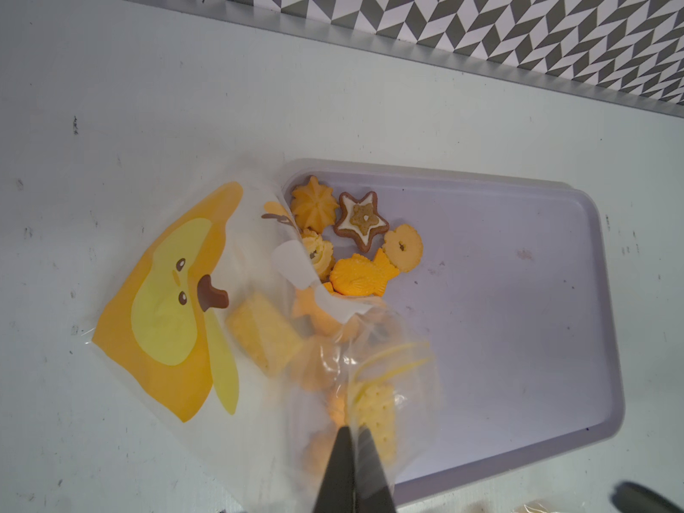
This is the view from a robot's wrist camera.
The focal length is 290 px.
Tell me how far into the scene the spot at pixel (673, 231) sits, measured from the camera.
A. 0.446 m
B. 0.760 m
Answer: A. 0.446 m
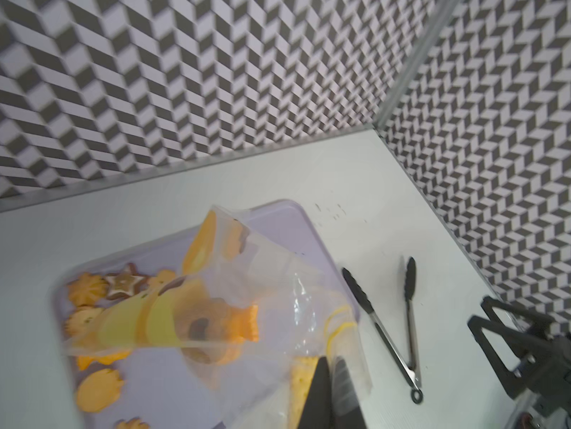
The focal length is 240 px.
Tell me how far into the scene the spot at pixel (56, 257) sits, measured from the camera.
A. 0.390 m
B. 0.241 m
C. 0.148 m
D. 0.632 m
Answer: A. 0.390 m
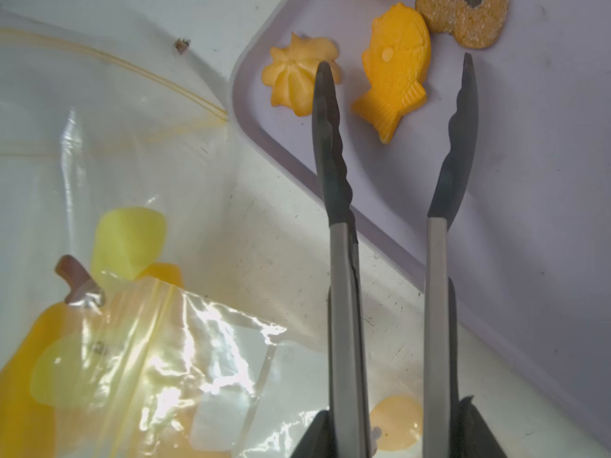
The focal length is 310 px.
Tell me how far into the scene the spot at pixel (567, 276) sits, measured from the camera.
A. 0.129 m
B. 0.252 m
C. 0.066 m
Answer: A. 0.129 m
